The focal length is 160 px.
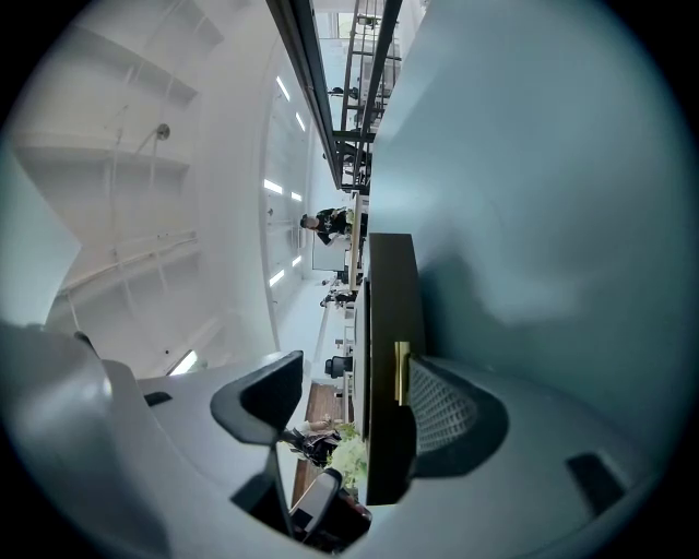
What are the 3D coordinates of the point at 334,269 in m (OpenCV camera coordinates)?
(-0.441, -0.222, 4.501)

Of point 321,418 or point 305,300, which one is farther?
point 305,300

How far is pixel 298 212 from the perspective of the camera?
6.020 metres

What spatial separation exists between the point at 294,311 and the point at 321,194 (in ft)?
14.481

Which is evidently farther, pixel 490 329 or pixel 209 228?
pixel 209 228

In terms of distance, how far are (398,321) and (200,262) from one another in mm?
3525

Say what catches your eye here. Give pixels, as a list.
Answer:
- handle (401,372)

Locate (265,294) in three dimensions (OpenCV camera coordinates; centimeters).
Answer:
(-148.3, 29.8, 269.6)

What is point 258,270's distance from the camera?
2518mm

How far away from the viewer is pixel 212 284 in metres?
2.516

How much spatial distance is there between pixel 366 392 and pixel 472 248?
0.206 metres

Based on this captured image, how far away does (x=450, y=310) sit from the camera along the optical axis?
11.5cm

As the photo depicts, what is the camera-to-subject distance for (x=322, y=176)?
561.1 centimetres

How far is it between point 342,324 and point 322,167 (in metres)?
5.709

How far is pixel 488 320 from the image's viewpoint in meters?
0.077

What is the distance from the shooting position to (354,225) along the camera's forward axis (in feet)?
5.998

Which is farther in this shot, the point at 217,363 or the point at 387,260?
the point at 217,363

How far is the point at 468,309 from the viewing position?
0.095 m
